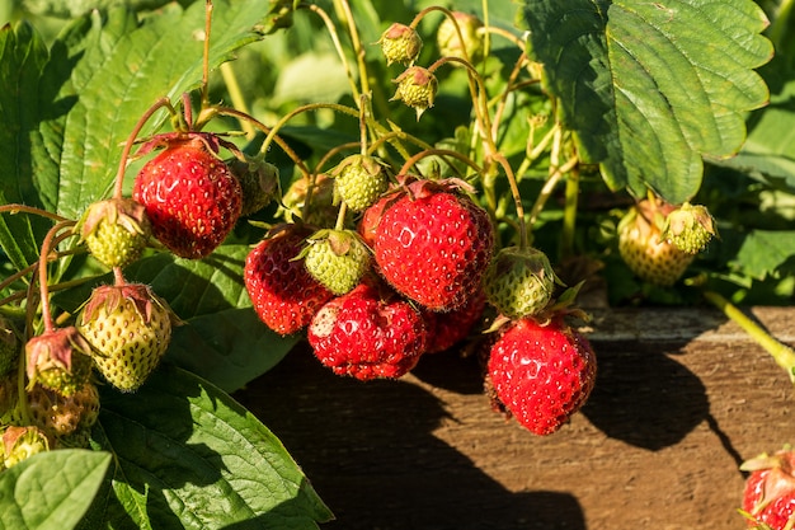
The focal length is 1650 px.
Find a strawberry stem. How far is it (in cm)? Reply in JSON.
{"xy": [43, 268], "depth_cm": 39.2}
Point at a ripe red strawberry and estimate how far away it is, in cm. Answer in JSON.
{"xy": [434, 244], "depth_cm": 40.7}
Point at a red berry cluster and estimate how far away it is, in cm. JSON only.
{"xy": [391, 286], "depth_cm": 43.4}
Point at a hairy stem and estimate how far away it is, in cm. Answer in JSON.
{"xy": [132, 140], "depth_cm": 40.2}
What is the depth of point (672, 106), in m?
0.43
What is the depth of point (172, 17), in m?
0.51
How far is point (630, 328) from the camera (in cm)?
49.7
